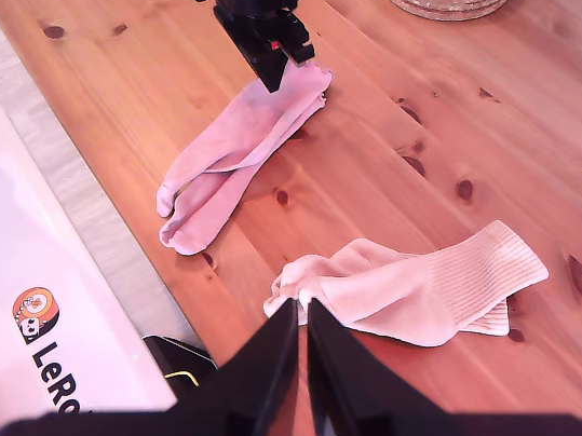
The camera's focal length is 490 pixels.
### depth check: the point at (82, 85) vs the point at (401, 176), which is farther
Looking at the point at (82, 85) and the point at (401, 176), the one further back is the point at (82, 85).

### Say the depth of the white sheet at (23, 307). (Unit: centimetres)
The z-distance from the camera to the white sheet at (23, 307) is 42.3 centimetres.

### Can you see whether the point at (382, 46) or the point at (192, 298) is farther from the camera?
Comparing the point at (382, 46) with the point at (192, 298), the object at greater depth is the point at (382, 46).

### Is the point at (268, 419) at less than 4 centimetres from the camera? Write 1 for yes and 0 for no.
0

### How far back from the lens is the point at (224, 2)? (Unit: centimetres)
The point at (224, 2) appears at a camera distance of 45.6 centimetres.

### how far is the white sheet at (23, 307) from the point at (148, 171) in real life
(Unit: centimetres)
From the point at (148, 171) to the white sheet at (23, 307) it is 17.4 centimetres.

